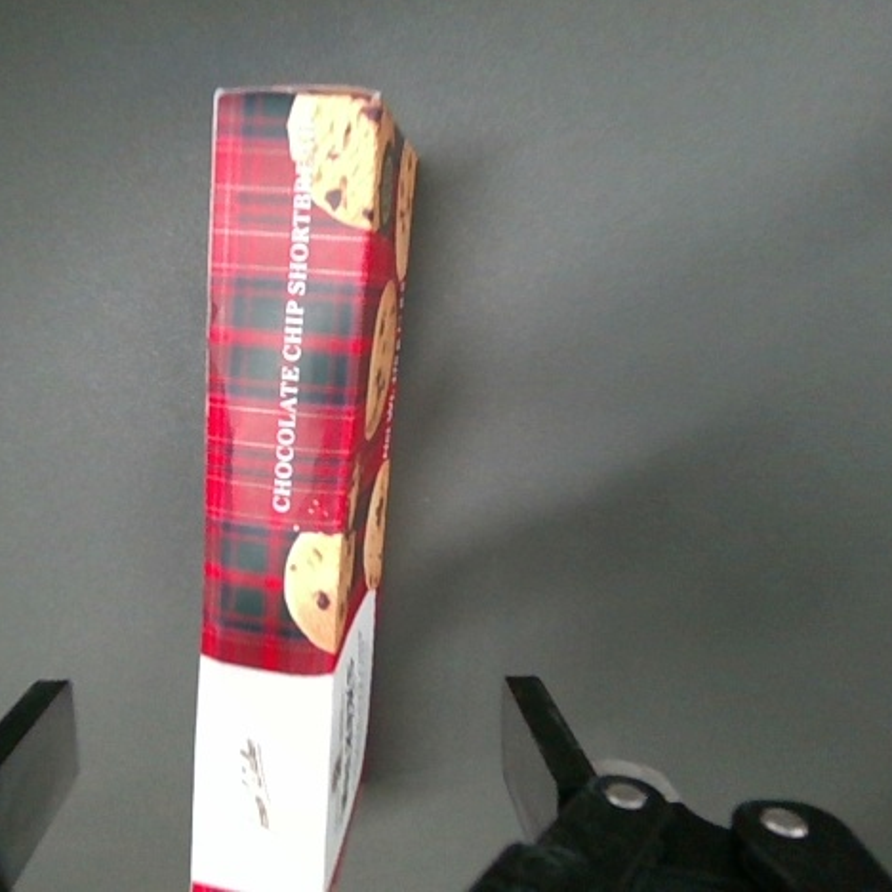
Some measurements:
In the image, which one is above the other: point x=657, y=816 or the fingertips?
The fingertips
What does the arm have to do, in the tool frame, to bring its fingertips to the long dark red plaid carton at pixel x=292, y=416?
0.1 in right / 2.2 in up / 1.1 in forward
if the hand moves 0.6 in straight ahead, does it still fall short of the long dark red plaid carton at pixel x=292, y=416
Yes
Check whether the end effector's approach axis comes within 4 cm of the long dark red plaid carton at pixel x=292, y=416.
No
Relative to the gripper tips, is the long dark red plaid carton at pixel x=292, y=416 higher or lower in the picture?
Higher
